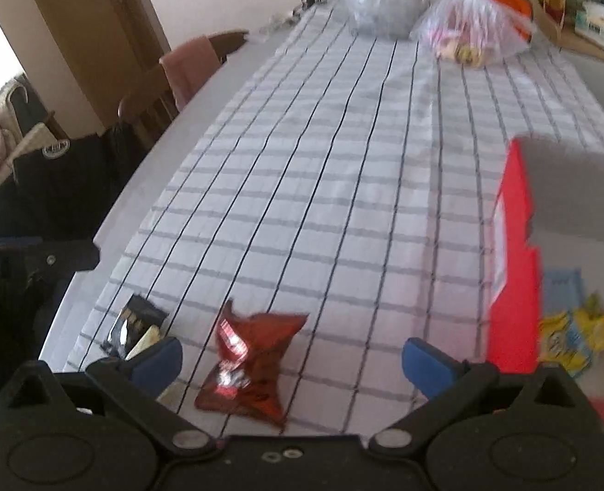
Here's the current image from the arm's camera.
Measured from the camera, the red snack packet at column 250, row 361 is 23.1cm away.
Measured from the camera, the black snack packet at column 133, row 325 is 29.0cm away.
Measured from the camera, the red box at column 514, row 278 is 20.9cm away.
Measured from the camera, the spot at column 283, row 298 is 31.6cm away.
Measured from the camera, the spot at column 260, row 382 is 23.6cm away.
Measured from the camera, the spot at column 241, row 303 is 32.2cm away.
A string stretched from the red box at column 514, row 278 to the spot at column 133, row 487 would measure 24.6cm.
